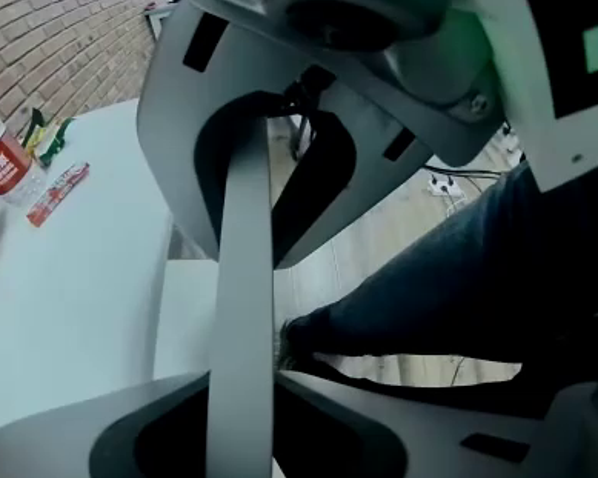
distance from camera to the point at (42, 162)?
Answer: roughly 18.4 centimeters
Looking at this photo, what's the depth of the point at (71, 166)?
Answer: roughly 18.4 centimeters
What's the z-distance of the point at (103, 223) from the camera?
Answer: roughly 17.1 centimeters
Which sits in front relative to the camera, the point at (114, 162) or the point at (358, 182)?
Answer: the point at (358, 182)
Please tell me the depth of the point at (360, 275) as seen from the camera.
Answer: roughly 100.0 centimeters
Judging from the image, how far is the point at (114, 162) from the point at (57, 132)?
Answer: roughly 13.2 centimeters
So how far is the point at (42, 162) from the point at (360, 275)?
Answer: roughly 104.2 centimeters
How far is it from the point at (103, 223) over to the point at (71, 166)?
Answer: roughly 10.6 centimeters
